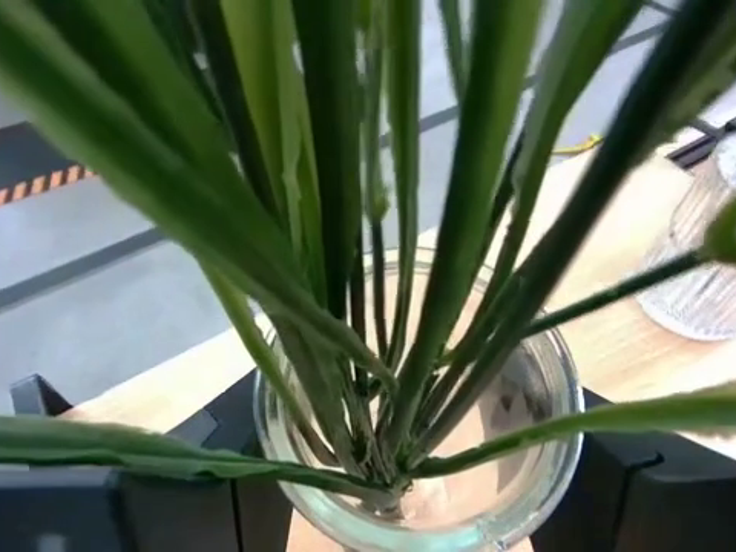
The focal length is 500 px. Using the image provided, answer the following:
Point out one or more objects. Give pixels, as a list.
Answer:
- clear glass vase (502, 462)

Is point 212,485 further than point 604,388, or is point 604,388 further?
point 604,388

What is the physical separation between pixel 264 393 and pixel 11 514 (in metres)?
0.047

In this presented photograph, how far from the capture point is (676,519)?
5.2cm

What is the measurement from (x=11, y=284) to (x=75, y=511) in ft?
6.422

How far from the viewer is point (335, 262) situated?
73mm

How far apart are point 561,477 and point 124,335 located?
1584mm

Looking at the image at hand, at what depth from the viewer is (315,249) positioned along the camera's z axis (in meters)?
0.074

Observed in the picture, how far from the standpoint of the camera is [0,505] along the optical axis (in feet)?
0.111

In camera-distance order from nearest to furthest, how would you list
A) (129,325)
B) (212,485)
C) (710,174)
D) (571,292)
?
(212,485), (710,174), (571,292), (129,325)

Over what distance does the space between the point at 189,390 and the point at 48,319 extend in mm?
1503

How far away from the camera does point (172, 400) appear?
0.297 meters

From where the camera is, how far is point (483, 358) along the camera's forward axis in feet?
0.249

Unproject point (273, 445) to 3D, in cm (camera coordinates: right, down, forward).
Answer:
(-1.4, 2.5, 7.4)

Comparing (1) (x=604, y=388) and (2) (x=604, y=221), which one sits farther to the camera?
(2) (x=604, y=221)

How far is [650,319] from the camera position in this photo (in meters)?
0.303

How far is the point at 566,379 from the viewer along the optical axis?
3.44 inches

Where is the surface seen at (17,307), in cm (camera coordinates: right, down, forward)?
(-112.5, 10.1, 154.4)
